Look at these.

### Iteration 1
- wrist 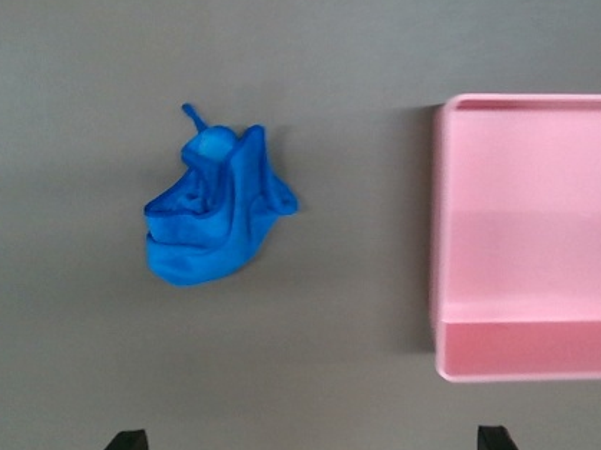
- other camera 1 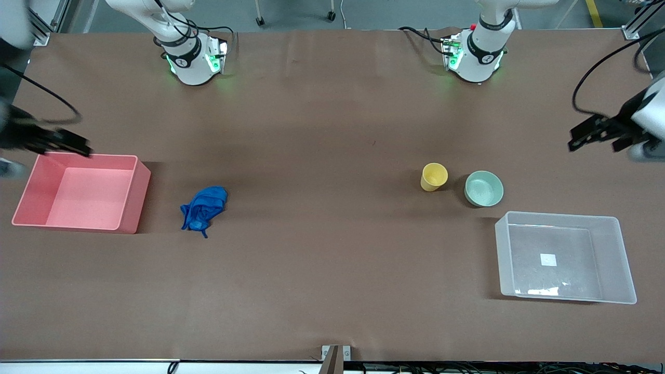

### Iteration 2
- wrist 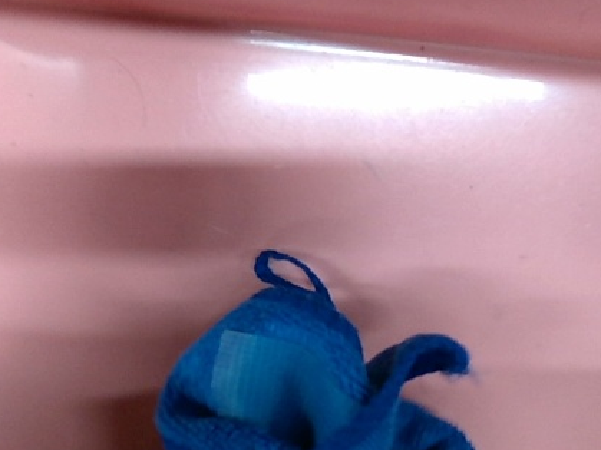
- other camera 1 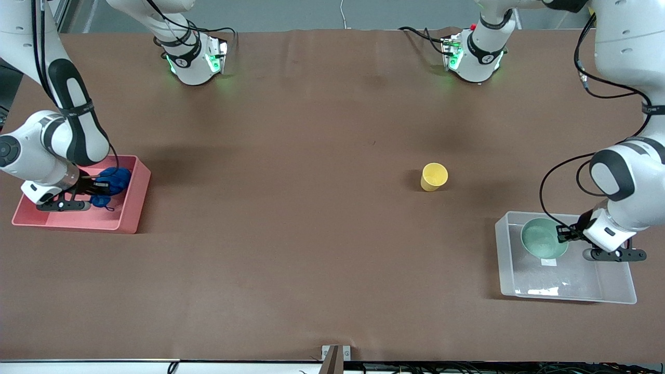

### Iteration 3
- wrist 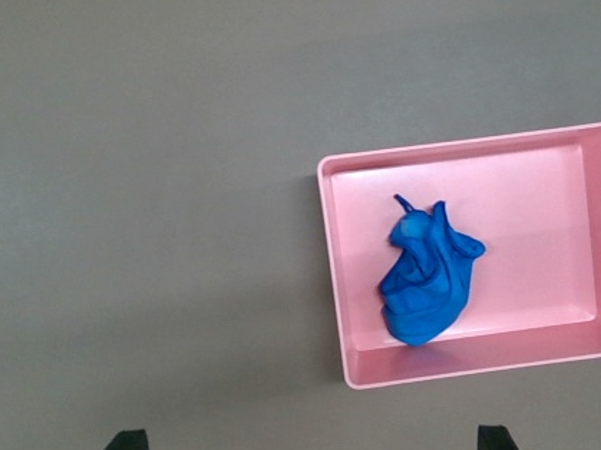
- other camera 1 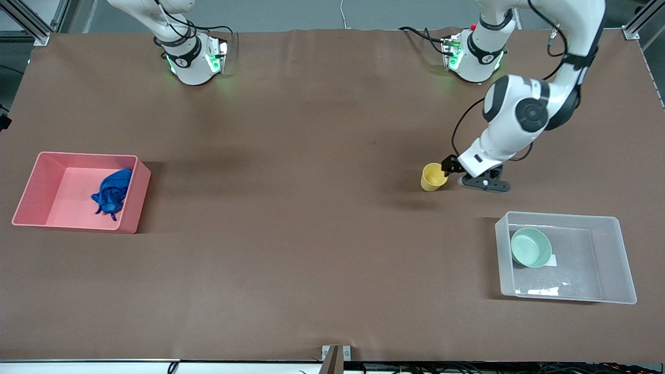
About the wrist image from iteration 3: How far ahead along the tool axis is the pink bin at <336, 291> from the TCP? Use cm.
It's 41.2 cm.

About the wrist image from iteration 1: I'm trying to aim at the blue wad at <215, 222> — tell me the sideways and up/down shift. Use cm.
Adjust 10.7 cm left and 3.2 cm up.

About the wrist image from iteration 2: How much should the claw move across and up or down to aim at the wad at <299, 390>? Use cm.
Move 0.1 cm left and 2.8 cm up to align with the wad at <299, 390>.

